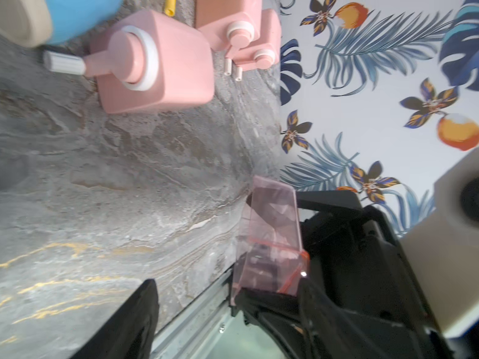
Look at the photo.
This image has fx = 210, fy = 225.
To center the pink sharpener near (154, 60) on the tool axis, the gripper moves 4.5cm to the left and 8.9cm up.
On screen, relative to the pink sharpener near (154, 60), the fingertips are lower.
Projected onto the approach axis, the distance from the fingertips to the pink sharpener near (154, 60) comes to 8.1cm.
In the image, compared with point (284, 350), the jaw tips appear higher.
